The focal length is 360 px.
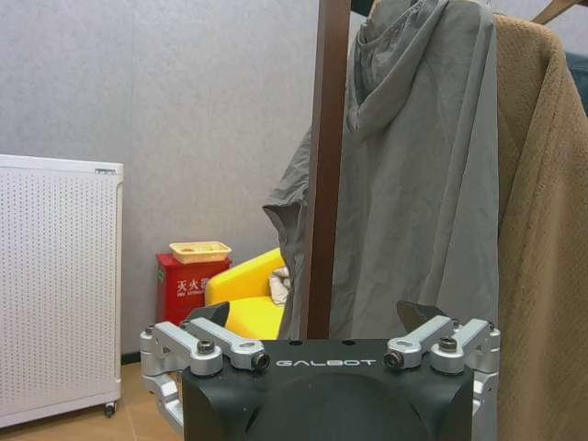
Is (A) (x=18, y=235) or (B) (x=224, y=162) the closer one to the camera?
(A) (x=18, y=235)

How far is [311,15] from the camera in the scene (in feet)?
7.408

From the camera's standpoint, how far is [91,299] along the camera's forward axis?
58.51 inches

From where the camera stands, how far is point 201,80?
1976 mm

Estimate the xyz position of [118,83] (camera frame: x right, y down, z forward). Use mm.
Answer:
(-875, -702, 1764)

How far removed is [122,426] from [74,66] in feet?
5.259

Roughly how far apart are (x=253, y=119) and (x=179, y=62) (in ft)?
1.652

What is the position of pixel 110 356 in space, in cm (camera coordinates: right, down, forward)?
(-80.4, 56.9, 155.7)

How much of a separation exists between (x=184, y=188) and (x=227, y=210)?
29.0 centimetres

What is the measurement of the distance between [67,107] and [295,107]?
1.254 metres

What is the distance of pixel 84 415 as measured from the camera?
1.543m

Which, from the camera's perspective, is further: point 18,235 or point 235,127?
point 235,127

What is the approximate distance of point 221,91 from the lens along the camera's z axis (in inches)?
80.59

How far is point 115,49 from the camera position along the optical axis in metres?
1.734

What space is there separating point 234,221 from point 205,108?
67.5 centimetres

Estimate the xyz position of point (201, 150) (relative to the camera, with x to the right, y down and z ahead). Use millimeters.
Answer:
(-531, -426, 2036)

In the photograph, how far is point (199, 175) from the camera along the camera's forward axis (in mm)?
2054

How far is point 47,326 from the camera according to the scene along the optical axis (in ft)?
4.640

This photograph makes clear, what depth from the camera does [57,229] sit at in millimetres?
1378

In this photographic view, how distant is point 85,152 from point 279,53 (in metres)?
1.243

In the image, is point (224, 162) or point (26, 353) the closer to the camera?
point (26, 353)
